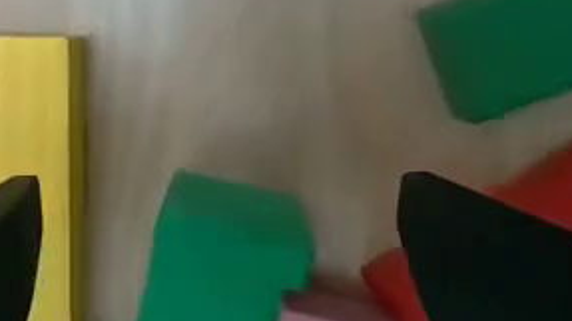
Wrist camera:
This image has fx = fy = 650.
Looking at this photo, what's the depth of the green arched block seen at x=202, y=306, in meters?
about 0.133 m

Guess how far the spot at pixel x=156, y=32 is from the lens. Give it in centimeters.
about 13.9 cm

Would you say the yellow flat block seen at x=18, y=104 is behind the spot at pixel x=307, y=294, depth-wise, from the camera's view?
no

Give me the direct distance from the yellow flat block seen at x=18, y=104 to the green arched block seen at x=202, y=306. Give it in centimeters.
about 5.6 cm

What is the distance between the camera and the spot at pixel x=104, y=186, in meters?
about 0.145 m

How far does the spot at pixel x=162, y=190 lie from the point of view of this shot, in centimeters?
about 14.7 cm

